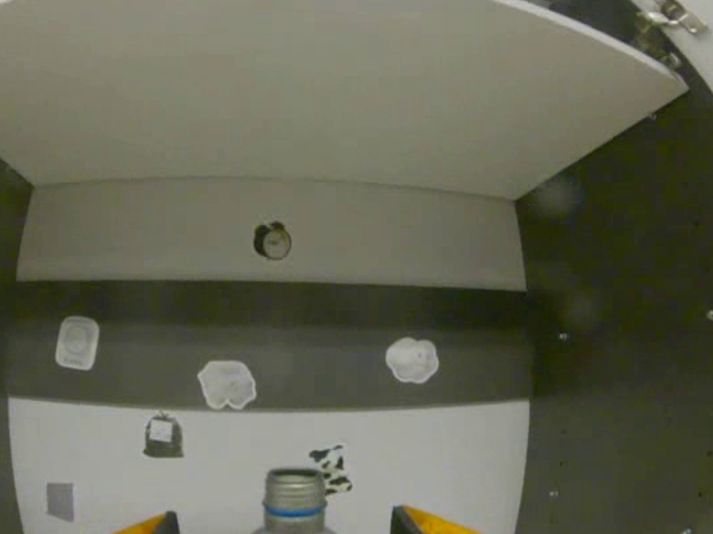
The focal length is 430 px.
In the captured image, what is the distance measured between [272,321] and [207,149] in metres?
0.162

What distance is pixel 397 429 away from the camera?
0.317 meters

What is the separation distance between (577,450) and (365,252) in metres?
0.256

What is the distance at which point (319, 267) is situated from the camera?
344mm

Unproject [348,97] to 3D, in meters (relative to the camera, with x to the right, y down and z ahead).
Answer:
(-0.001, -0.123, 0.254)

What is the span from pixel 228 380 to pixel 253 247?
0.122 meters

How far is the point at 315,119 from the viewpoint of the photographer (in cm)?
27.7

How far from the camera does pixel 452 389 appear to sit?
13.31 inches

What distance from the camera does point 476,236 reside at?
1.274ft

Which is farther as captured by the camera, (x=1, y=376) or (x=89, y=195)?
(x=89, y=195)

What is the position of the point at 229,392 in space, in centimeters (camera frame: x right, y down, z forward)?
(-9.4, 10.6, 29.5)

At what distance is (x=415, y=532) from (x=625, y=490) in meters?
0.208

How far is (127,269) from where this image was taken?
30.5 centimetres

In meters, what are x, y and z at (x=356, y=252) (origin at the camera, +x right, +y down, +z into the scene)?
(0.000, -0.014, 0.355)

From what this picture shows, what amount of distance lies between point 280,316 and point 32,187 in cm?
27.1

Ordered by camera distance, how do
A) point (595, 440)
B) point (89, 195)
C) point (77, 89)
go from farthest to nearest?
1. point (89, 195)
2. point (595, 440)
3. point (77, 89)

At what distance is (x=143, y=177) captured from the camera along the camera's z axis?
1.092 feet

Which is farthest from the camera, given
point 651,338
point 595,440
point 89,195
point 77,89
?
point 89,195

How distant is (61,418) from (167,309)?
0.444ft

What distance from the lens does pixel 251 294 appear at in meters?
0.323

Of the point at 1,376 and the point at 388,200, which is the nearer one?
the point at 1,376

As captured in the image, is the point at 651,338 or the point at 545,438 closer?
the point at 651,338

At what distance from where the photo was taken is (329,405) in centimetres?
31.1
